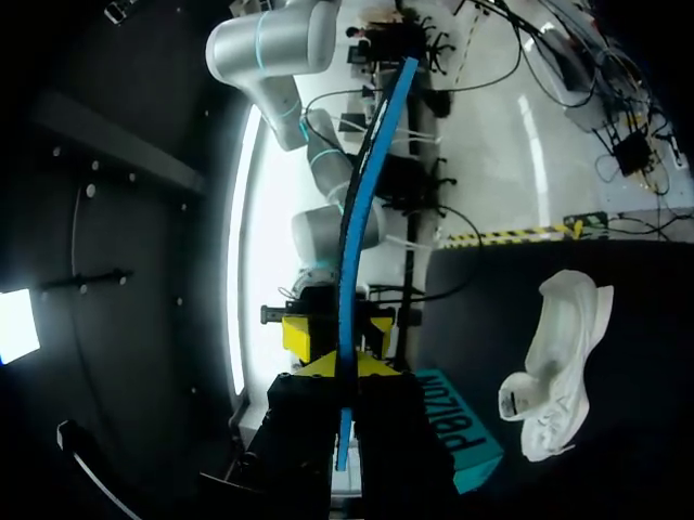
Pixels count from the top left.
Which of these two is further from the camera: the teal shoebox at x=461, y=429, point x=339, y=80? point x=339, y=80
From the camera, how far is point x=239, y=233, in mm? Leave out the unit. 2817
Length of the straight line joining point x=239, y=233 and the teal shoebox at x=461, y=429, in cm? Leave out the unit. 309.7
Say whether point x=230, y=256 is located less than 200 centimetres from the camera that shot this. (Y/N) N
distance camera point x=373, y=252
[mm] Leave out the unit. 3101
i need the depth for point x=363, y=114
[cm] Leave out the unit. 274.4
